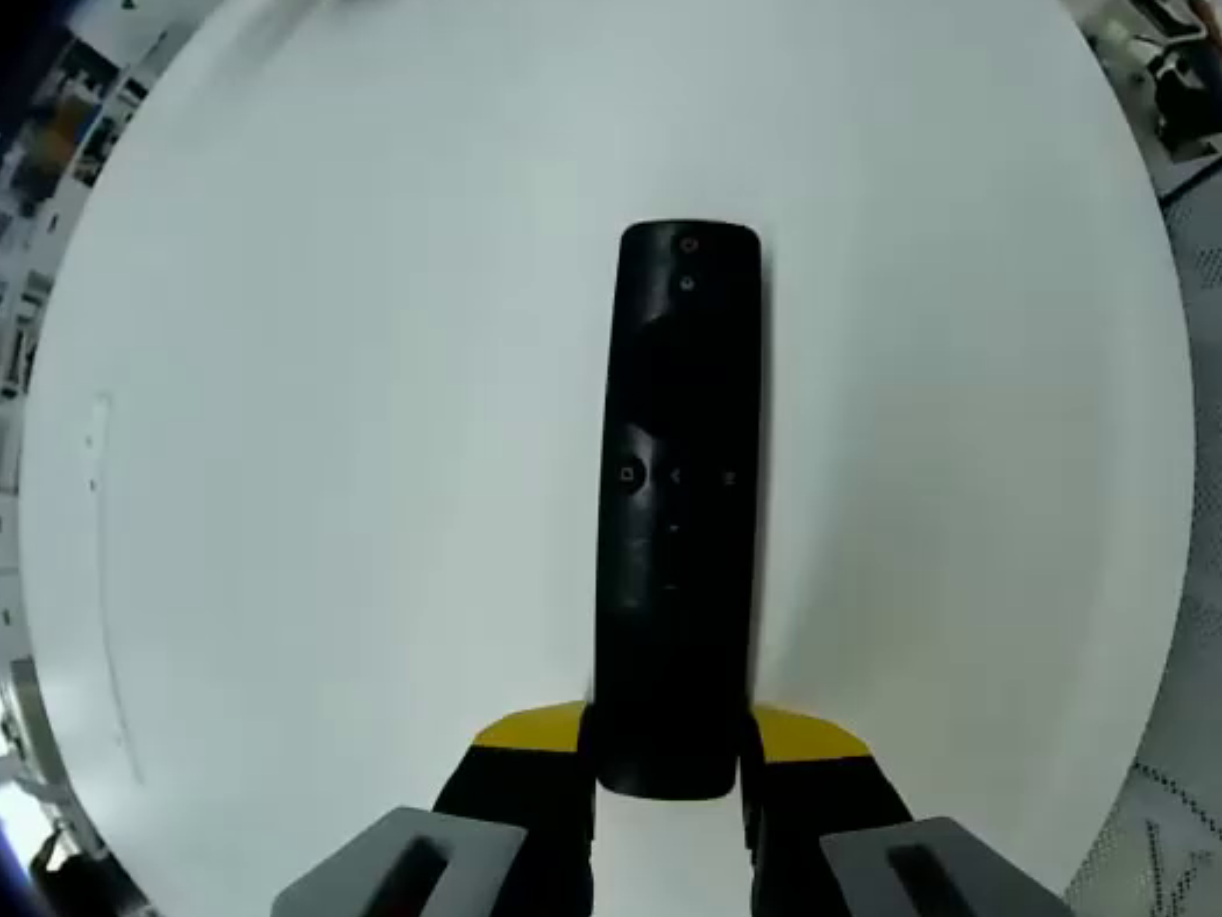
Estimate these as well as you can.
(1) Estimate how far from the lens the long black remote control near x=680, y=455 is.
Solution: 0.110 m
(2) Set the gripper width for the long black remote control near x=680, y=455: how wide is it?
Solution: 0.035 m
